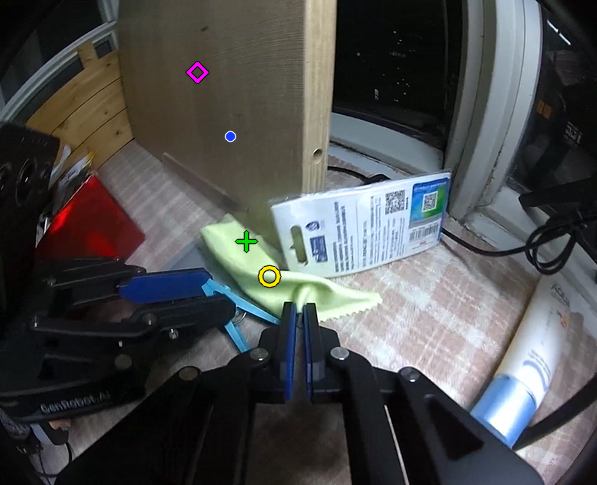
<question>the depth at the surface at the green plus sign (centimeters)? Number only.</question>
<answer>15.2</answer>
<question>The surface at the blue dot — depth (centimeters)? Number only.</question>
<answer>12.7</answer>
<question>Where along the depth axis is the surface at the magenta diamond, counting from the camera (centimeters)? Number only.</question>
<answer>11.1</answer>
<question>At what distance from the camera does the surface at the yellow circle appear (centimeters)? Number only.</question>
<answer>12.8</answer>
